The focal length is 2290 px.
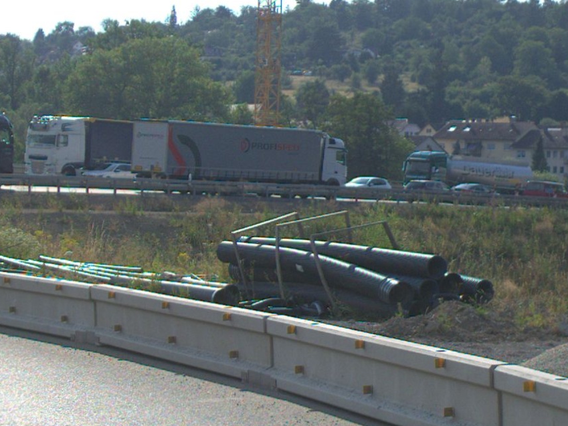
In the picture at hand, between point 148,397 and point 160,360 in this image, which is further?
point 160,360

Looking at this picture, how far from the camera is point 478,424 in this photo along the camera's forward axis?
42.1 feet

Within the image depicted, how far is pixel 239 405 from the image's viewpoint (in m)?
15.3

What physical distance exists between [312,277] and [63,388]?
19.2 meters

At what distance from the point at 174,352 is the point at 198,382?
1.50m

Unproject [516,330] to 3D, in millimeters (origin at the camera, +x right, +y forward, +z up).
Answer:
(2930, 28886, -1464)

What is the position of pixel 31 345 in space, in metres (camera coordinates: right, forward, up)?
(-2.22, 20.12, -1.16)

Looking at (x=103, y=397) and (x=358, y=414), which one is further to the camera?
(x=103, y=397)

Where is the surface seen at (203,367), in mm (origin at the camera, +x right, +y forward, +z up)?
(-615, 17594, -1181)

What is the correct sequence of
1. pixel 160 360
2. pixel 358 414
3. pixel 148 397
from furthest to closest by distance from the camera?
pixel 160 360 → pixel 148 397 → pixel 358 414

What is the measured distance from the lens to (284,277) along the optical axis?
3640 centimetres

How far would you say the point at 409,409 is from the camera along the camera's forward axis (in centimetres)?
1379

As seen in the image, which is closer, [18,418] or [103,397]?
[18,418]

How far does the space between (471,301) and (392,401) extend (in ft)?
51.8

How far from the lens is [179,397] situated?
15.8m

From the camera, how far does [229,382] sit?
16838 millimetres

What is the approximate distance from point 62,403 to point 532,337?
13.8m

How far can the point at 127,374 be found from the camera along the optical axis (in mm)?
17351

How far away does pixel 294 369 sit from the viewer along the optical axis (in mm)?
16096

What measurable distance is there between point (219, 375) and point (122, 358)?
5.71 feet

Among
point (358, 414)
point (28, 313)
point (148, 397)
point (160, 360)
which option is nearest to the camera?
point (358, 414)

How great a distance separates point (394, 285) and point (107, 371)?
15158 millimetres

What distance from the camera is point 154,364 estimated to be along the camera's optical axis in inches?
713
